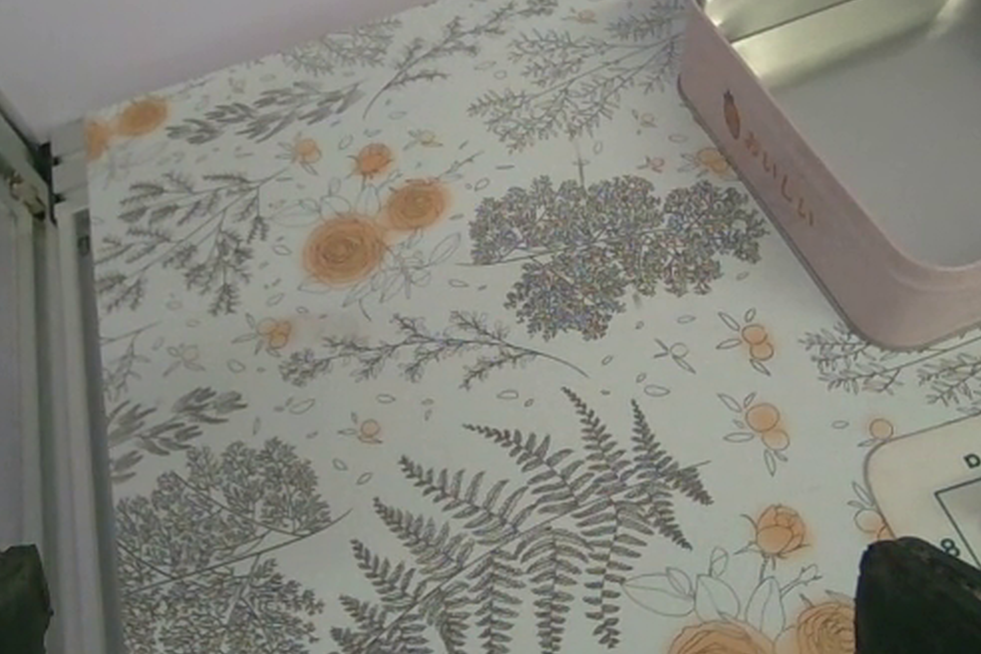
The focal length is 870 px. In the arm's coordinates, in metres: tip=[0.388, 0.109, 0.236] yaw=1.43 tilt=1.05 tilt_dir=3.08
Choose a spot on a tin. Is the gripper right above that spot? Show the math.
Tin: at (958, 104)
Spot straight below the gripper: below the picture
Error right in the picture ≈ 0.211 m
Error up in the picture ≈ 0.270 m
Picture right, in the arm's axes = (cos(yaw), sin(yaw)) = (cos(1.43), sin(1.43)) = (0.140, 0.990)
Picture up, in the arm's axes = (-sin(yaw), cos(yaw)) = (-0.990, 0.140)
Move = error right × picture right + error up × picture up = 0.211 × (0.140, 0.990) + 0.270 × (-0.990, 0.140) = (-0.238, 0.247) m
Target = tip + move = (0.388, 0.109) + (-0.238, 0.247) = (0.150, 0.356) m
Distance to move = √((-0.238)² + 0.247²) = 0.343 m
Lined up (within 0.02 m)? 0.343 ≥ 0.02, so no
